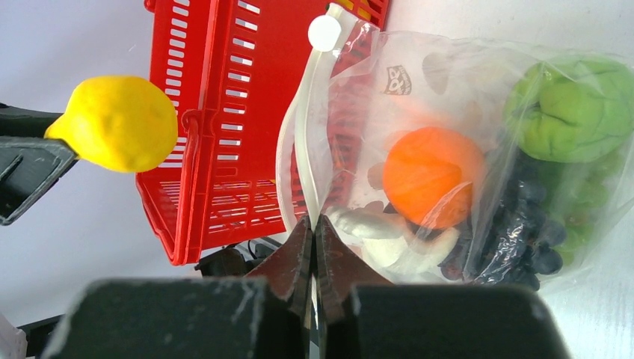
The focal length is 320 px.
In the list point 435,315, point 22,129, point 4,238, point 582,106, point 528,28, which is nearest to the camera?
point 435,315

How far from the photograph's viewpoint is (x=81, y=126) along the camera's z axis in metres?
0.209

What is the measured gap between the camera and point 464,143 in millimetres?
249

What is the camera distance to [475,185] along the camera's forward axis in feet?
0.780

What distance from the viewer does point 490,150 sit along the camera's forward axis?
246 millimetres

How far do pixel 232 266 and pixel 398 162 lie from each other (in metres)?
0.427

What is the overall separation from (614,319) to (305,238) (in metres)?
0.275

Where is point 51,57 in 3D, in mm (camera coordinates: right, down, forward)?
(-505, -237, 606)

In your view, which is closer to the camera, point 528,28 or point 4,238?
point 528,28

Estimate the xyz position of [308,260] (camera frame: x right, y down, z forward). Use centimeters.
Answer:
(-0.3, 2.2, 9.1)

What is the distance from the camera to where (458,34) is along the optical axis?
0.339 metres

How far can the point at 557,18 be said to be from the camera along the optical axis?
0.886ft

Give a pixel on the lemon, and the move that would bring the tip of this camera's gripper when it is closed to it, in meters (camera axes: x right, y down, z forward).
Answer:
(120, 123), offset (-0.130, -0.057, 0.065)

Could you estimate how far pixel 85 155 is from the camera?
223mm

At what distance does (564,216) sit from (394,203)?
0.400 ft

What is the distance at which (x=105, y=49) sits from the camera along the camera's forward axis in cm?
64.6

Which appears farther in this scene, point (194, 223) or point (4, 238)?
point (4, 238)

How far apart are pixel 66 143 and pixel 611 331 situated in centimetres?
42.2

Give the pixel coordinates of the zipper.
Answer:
(303, 143)

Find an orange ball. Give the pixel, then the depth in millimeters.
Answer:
[432,176], 233 millimeters
